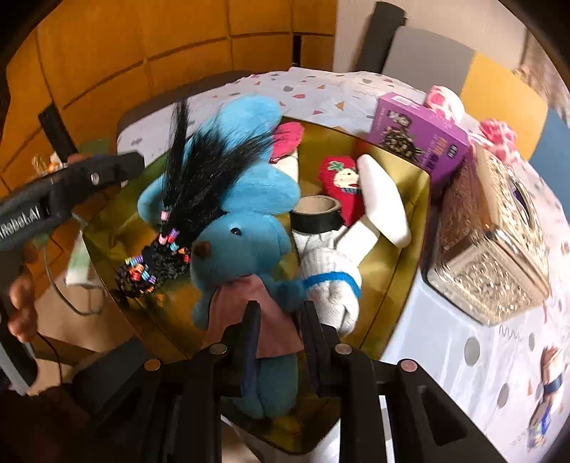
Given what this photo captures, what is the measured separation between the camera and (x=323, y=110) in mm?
363

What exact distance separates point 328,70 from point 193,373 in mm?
1600

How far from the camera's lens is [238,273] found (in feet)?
0.443

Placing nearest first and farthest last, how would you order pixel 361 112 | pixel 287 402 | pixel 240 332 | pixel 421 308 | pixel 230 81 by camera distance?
1. pixel 240 332
2. pixel 287 402
3. pixel 421 308
4. pixel 361 112
5. pixel 230 81

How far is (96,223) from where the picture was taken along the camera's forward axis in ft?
0.570

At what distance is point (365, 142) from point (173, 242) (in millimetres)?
222

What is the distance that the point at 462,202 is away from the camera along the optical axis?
0.147m

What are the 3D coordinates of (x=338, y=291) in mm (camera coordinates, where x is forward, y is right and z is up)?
(122, 34, -25)

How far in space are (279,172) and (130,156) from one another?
4.05 inches

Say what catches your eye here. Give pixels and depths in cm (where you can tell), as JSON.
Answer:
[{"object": "tape roll", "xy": [315, 213], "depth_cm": 17.4}, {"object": "white glove", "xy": [328, 263], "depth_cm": 13.6}, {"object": "blue plush toy", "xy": [242, 234], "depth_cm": 14.1}, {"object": "small doll", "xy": [549, 384]}, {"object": "red sock", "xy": [341, 181], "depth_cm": 19.9}, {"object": "tassel", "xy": [185, 192], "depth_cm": 14.5}]

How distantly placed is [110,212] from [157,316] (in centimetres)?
13.0

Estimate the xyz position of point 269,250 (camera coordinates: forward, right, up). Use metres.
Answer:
(0.147, -0.007, -0.002)

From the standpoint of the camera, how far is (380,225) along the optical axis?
6.57 inches

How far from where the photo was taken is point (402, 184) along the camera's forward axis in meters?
0.218

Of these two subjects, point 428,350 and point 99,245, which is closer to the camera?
point 428,350

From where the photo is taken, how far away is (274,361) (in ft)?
0.397

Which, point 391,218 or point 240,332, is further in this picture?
point 391,218

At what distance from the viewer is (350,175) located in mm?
200
